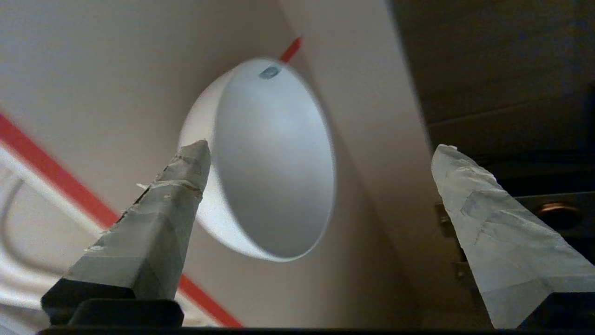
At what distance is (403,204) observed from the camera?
1.423 feet

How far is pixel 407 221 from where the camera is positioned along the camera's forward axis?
0.455m

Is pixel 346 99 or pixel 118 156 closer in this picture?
pixel 118 156

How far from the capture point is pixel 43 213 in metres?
0.210

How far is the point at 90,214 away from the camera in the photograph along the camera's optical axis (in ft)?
0.494

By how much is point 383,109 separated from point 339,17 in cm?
10.9

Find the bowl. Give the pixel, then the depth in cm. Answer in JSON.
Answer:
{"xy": [274, 162], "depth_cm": 22.6}

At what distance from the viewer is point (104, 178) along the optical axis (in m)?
0.157

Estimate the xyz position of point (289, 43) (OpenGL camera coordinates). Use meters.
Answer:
(-0.008, 0.134, -0.317)

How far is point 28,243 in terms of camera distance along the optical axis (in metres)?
0.203

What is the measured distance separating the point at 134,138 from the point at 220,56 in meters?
0.101

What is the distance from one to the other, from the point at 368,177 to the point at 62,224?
0.337 metres

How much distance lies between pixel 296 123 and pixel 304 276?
0.540 feet

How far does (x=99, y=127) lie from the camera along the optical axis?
0.516 ft

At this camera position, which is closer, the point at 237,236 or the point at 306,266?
the point at 237,236

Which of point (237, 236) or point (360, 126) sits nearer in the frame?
point (237, 236)

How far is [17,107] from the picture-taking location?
13.0 centimetres

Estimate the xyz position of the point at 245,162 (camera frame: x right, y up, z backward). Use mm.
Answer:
(-36, 6, -214)
